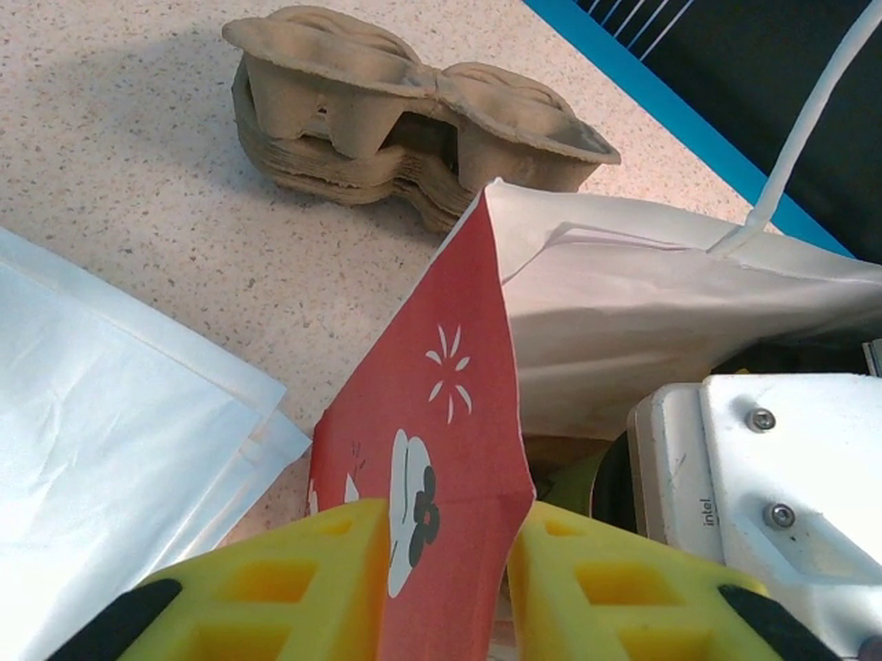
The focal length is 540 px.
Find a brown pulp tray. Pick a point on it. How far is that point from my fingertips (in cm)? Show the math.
Where the fingertips would meet: at (448, 526), depth ≈ 9.3 cm
Brown pulp tray: at (345, 117), depth ≈ 26.8 cm
Forward = object depth − fingertip depth = 26.8 − 9.3 = 17.5 cm
Right of the fingertips ≈ -4.9 cm
Down from the fingertips ≈ -14.1 cm
Straight-line distance = √(forward² + right² + down²) = √(17.5² + (-4.9)² + (-14.1)²) = 23.0 cm
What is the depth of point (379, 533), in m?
0.084
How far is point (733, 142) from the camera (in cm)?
56.5
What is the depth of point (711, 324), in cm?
16.2
